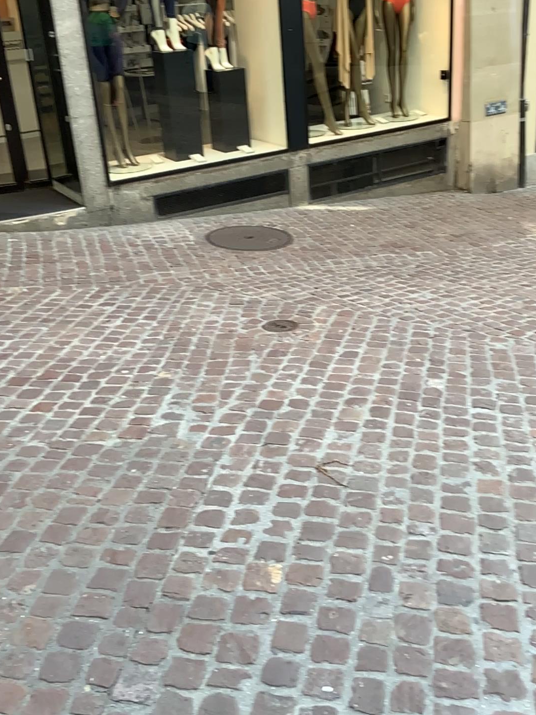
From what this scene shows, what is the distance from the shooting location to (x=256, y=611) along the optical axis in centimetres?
211

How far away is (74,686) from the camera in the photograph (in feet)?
6.31

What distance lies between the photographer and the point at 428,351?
381 cm

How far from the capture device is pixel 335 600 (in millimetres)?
2130

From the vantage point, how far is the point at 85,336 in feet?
13.3

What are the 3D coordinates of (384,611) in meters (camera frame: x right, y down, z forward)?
(0.30, 0.66, 2.09)

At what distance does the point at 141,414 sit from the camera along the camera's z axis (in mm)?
3169

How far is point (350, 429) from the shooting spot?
3.03m

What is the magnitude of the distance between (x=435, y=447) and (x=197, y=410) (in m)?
0.95

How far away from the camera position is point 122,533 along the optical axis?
2.42 meters

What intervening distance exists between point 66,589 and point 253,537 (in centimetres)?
55

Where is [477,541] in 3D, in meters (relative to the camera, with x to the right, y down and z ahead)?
(0.61, 0.54, 2.35)

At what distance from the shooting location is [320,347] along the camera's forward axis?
3.88 meters

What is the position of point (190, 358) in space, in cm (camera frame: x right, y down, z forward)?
(-37, 0, 375)
